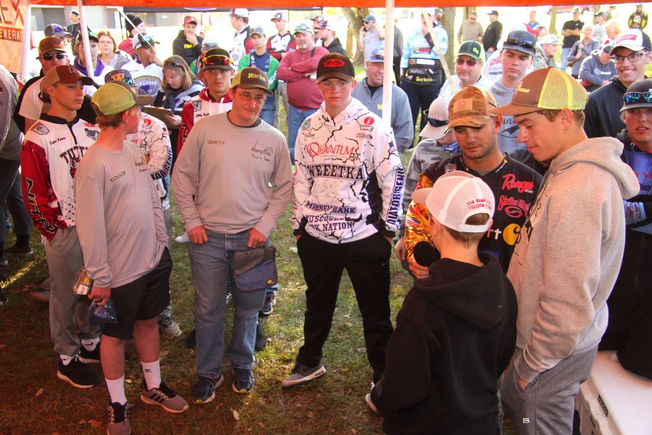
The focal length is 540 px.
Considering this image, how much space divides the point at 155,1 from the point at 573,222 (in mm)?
5236

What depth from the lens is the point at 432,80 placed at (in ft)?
32.0

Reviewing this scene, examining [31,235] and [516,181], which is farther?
[31,235]

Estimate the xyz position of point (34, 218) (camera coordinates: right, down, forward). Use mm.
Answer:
(-2001, 5, 3738)

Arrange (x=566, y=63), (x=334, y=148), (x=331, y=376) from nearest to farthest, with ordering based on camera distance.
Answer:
1. (x=334, y=148)
2. (x=331, y=376)
3. (x=566, y=63)

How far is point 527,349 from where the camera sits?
2.40 m

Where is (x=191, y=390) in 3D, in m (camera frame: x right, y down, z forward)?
(-1.00, 1.29, 4.07)

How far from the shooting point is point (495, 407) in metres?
2.31

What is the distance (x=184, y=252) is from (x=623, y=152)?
4801 millimetres

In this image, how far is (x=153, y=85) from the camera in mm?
6715

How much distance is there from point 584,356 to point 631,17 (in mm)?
13643

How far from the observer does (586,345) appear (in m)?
2.44

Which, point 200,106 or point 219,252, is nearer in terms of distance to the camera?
point 219,252

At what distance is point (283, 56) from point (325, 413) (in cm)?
652

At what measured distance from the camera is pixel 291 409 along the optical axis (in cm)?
388

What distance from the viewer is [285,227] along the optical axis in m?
7.32

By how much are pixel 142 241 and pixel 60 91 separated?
1241mm

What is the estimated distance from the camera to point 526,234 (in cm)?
253

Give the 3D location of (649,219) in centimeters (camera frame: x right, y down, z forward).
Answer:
(195, 1, 328)

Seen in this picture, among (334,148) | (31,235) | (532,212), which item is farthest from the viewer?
(31,235)

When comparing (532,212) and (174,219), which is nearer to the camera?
(532,212)

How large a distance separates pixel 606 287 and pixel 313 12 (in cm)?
2140

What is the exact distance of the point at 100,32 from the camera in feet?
29.0
